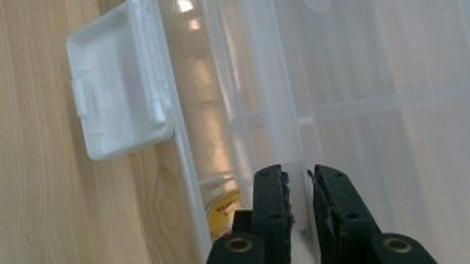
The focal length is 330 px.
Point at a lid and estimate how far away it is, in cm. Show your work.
Location: (118, 49)
Opposite edges: (108, 13), (136, 149)
Apparent size = sqrt((136 - 108)**2 + (149 - 13)**2) = 139 px
Actual size ~ 6.9 cm
Depth = focal length * actual size / apparent size = 330 * 6.9 / 139 = 16.4 cm
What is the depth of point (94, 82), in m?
0.171
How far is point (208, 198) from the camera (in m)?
0.231
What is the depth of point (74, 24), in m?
0.225
